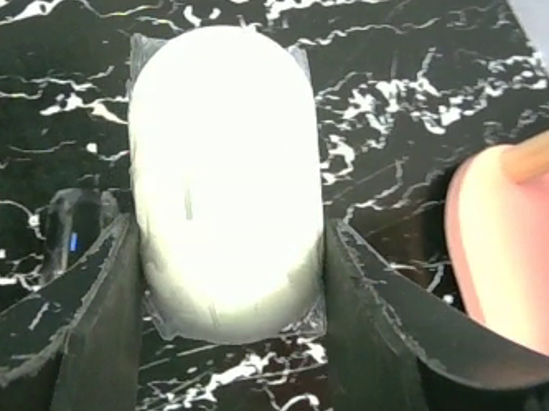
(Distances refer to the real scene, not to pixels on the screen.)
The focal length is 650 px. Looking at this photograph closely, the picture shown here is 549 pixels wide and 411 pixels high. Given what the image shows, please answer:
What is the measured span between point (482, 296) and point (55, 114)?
32.2 centimetres

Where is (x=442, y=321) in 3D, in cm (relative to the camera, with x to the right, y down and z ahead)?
(2.1, 1.4, 8.4)

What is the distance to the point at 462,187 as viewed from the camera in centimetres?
50.8

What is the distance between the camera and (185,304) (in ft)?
0.331

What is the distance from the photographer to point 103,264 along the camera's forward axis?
0.355 feet

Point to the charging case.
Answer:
[223,179]

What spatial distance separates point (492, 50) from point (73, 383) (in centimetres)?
66.3

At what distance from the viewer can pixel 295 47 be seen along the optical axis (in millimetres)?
498

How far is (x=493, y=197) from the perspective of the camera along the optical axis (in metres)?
0.521

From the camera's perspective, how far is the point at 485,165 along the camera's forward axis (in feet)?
1.740

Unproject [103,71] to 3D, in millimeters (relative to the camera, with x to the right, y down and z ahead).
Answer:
(-110, -85, 403)

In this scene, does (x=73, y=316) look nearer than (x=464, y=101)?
Yes

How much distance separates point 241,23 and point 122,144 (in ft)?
0.476

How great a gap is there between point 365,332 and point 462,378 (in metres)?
0.050

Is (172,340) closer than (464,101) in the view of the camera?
Yes

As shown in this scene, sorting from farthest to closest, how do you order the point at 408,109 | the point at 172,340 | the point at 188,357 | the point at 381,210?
the point at 408,109 > the point at 381,210 > the point at 188,357 > the point at 172,340

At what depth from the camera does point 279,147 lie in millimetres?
128

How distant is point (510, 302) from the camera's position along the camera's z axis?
1.618 ft
